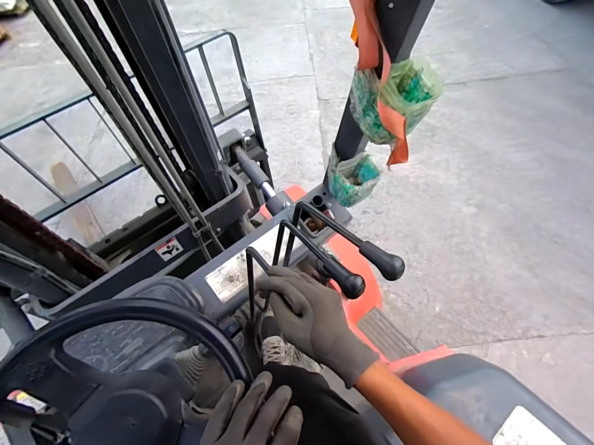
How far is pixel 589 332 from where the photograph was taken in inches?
68.25

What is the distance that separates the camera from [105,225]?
2.253 metres

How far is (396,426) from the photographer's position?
389 mm

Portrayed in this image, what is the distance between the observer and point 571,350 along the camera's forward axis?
169.6 centimetres

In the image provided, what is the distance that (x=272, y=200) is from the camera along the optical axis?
43.92 inches

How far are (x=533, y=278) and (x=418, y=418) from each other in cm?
200.2

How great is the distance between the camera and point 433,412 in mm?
382

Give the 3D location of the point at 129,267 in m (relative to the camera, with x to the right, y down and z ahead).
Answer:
(-0.544, 0.146, 1.005)

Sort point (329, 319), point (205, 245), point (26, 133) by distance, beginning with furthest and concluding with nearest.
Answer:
point (26, 133), point (205, 245), point (329, 319)

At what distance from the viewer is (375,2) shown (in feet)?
1.302

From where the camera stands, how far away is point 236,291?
0.769 m

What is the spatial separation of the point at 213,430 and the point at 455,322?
1837 millimetres

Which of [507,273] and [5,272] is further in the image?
[507,273]

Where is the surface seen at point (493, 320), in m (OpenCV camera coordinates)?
(1.126, 0.564, 1.774)

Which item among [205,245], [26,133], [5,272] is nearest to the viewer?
[5,272]

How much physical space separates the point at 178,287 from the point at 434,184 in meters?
2.148

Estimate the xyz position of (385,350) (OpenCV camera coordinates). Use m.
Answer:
(0.353, 0.509, 1.229)

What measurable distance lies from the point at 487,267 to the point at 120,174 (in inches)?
82.91

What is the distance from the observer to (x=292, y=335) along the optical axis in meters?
0.397

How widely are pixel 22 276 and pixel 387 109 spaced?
996mm

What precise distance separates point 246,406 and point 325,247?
0.729 metres

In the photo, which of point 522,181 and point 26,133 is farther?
point 522,181

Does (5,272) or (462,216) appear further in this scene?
(462,216)
